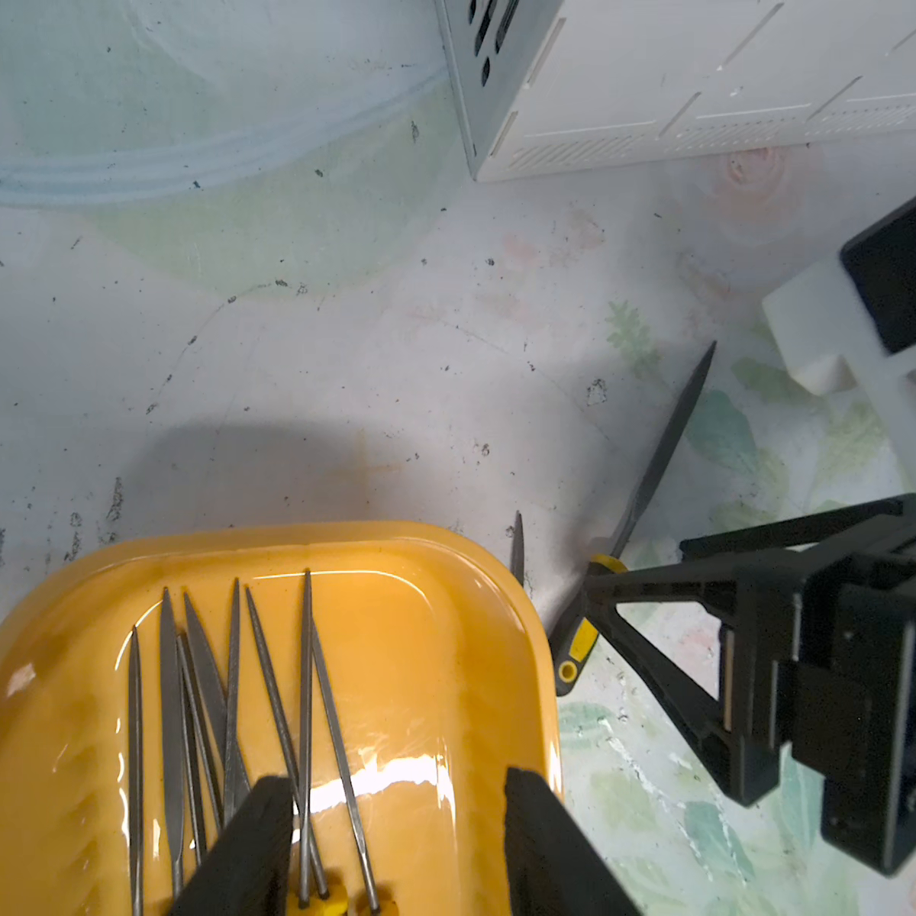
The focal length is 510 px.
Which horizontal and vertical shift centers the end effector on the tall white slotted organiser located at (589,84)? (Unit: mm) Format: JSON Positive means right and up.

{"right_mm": 70, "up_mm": 127}

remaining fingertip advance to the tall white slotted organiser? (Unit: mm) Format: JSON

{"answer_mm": 167}

